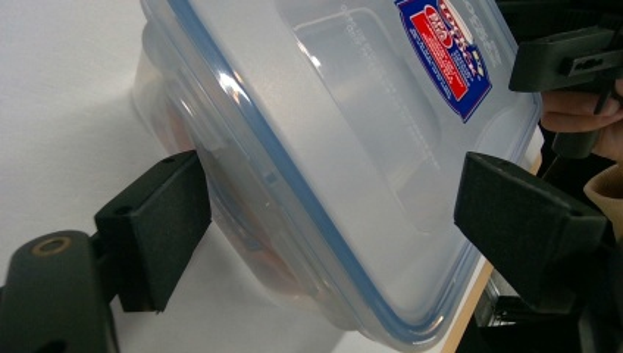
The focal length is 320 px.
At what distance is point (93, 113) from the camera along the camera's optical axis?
0.11 metres

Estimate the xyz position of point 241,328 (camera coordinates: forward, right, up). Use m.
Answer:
(0.120, -0.026, -0.058)

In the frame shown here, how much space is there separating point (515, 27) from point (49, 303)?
26.4 cm

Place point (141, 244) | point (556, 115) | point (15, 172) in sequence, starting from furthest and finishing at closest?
point (556, 115), point (15, 172), point (141, 244)

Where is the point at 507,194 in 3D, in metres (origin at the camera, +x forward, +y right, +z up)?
(0.079, 0.050, -0.005)

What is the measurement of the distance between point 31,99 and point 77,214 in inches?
1.57

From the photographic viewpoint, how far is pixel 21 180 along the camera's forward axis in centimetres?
9.4

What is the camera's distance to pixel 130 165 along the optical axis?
113 mm

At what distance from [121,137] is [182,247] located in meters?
0.06

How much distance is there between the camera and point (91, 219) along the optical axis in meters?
0.10

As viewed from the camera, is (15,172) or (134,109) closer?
(15,172)

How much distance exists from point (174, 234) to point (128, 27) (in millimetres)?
97

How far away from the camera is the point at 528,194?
0.07 m

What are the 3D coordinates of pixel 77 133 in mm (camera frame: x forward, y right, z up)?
(106, -78, 14)

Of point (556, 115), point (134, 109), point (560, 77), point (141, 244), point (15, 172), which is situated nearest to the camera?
point (141, 244)

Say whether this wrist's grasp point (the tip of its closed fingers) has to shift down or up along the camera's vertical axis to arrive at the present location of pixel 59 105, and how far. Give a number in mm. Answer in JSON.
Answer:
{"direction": "up", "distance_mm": 30}

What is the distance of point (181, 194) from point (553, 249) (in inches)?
3.37

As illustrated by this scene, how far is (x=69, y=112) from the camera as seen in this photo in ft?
0.35

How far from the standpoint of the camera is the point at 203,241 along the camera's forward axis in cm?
12.1

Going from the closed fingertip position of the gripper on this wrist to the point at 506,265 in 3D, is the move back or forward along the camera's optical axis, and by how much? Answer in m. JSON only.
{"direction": "back", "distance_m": 0.033}

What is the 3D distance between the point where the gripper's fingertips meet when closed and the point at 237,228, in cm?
4.4

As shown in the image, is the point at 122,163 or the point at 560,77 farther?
the point at 560,77

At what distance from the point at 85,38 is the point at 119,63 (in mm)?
13

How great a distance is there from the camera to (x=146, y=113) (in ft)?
0.39

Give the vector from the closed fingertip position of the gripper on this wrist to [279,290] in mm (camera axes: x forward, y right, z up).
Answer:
(22, -23, -42)

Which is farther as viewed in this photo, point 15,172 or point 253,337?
point 253,337

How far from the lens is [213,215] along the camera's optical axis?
122 millimetres
